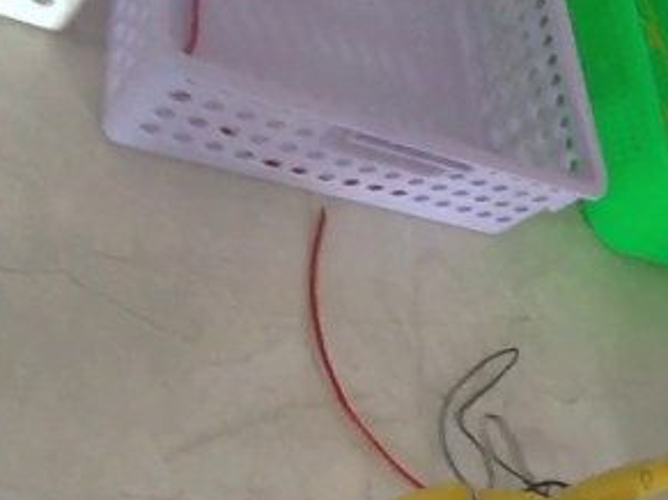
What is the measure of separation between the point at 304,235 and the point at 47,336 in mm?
136

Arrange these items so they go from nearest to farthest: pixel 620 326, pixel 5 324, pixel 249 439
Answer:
pixel 5 324 < pixel 249 439 < pixel 620 326

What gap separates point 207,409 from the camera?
393mm

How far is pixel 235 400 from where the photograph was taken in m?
0.401

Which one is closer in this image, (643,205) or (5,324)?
(5,324)

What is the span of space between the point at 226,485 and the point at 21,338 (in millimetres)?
99

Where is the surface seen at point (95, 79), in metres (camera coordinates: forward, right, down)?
(0.427, -0.107, -0.079)

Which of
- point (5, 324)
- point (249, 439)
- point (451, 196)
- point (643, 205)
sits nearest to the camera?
point (5, 324)

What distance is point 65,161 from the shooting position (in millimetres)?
403

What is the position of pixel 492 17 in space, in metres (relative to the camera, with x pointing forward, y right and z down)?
(0.574, 0.103, -0.152)

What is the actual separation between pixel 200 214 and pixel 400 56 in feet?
0.615

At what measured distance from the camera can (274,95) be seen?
37.1cm

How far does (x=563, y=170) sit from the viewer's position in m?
0.493

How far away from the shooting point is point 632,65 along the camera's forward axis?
52.6 cm

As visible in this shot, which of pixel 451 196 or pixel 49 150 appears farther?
pixel 451 196

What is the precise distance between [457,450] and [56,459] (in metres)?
0.194

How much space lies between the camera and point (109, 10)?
1.456ft

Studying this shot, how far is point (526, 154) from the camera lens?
1.710ft

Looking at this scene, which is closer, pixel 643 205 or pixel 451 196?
pixel 451 196

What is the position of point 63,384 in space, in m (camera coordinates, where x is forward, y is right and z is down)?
(0.366, -0.101, 0.050)

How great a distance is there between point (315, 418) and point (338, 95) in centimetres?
18.5

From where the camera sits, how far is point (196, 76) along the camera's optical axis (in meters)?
0.354

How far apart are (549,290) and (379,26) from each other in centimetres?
19.3
